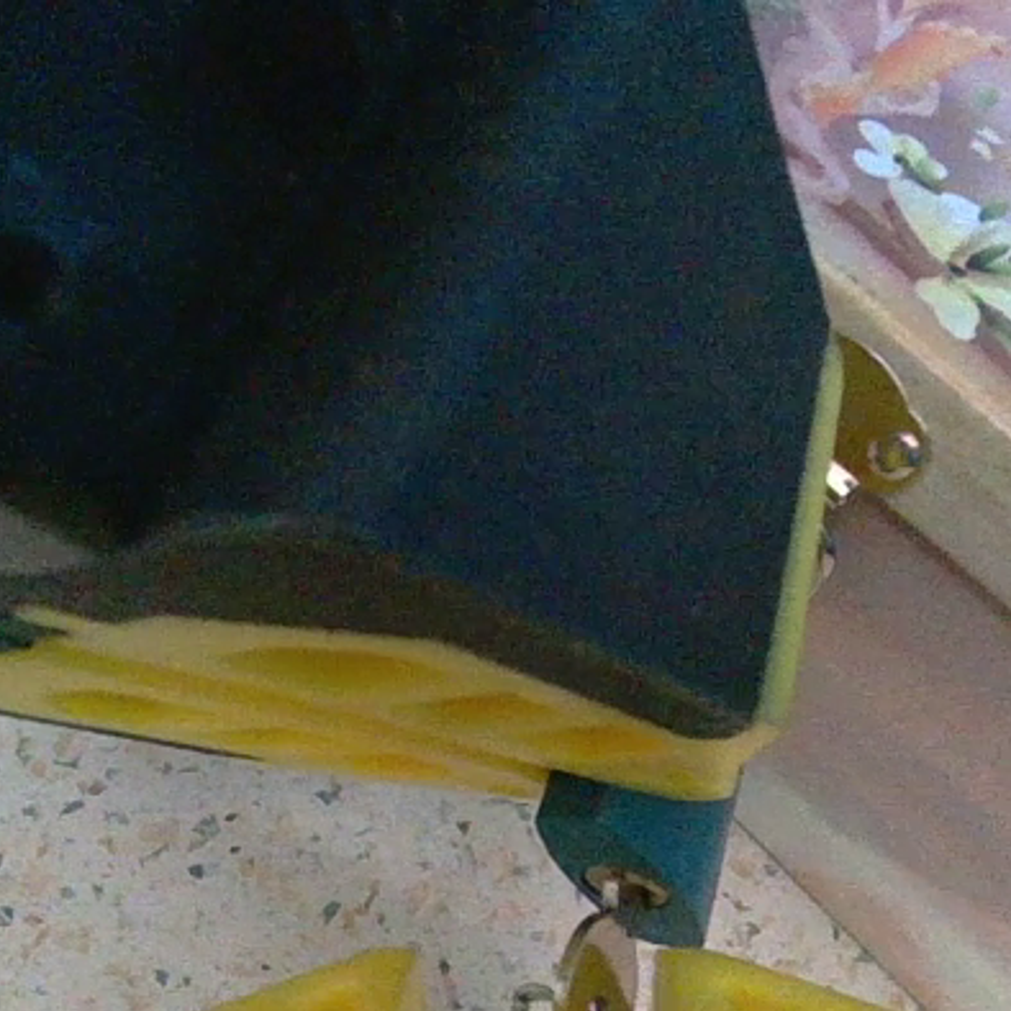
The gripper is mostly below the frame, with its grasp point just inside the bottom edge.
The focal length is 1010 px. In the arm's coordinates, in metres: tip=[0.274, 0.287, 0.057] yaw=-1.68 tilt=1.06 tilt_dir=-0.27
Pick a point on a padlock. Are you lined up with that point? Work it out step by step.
Padlock: at (640, 832)
Spot straight below the gripper: (537, 999)
Offset right in the picture ~ 0.002 m
Offset up in the picture ~ 0.007 m
Picture right, in the arm's axes = (cos(yaw), sin(yaw)) = (cos(-1.68), sin(-1.68)) = (-0.109, -0.994)
Picture up, in the arm's axes = (-sin(yaw), cos(yaw)) = (0.994, -0.109)
Move = offset right * picture right + offset up * picture up = 0.002 * (-0.109, -0.994) + 0.007 * (0.994, -0.109) = (0.007, -0.003) m
Target = tip + move = (0.274, 0.287) + (0.007, -0.003) = (0.281, 0.284) m
Length of the move = sqrt(0.007**2 + (-0.003)**2) = 0.008 m
Lined up (within 0.02 m)? 0.008 < 0.02, so yes
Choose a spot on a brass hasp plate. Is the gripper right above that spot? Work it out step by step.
Brass hasp plate: at (876, 424)
Spot straight below the gripper: (537, 999)
Offset right in the picture ~ 0.027 m
Offset up in the picture ~ 0.049 m
Picture right, in the arm's axes = (cos(yaw), sin(yaw)) = (cos(-1.68), sin(-1.68)) = (-0.109, -0.994)
Picture up, in the arm's axes = (-sin(yaw), cos(yaw)) = (0.994, -0.109)
Move = offset right * picture right + offset up * picture up = 0.027 * (-0.109, -0.994) + 0.049 * (0.994, -0.109) = (0.046, -0.032) m
Target = tip + move = (0.274, 0.287) + (0.046, -0.032) = (0.320, 0.255) m
Length of the move = sqrt(0.046**2 + (-0.032)**2) = 0.056 m
Lined up (within 0.02 m)? 0.056 >= 0.02, so no
